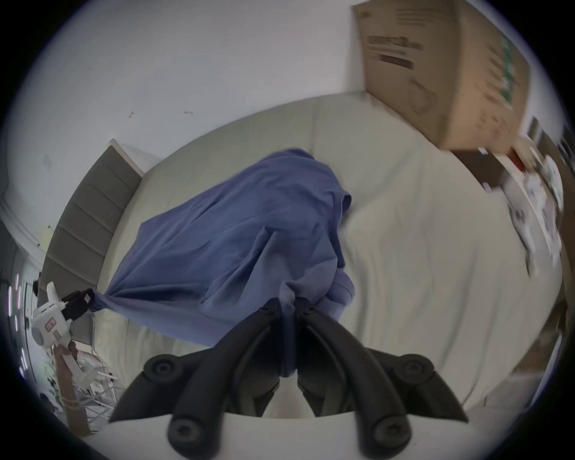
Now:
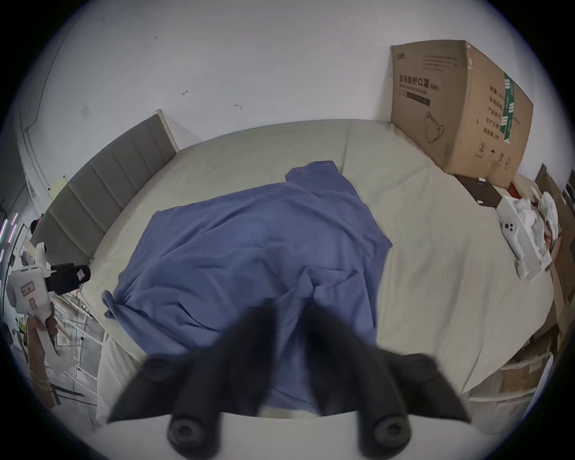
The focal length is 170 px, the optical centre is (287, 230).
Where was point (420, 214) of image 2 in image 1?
[418, 230]
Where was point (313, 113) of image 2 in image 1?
[273, 99]
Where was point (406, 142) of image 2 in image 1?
[388, 114]
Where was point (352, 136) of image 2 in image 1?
[320, 119]
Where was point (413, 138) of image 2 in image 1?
[395, 108]
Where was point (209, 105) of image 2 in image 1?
[159, 120]
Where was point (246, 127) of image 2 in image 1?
[203, 133]
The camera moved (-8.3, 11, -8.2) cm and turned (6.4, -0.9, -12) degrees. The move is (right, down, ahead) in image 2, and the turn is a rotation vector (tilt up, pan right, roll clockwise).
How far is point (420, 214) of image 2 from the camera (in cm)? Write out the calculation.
Same point in image 1: (418, 230)
Lens distortion: too large to triangulate
Depth ≈ 31.0 cm
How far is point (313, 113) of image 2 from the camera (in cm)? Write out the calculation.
Same point in image 1: (273, 99)
Lens distortion: too large to triangulate
Depth ≈ 83.9 cm
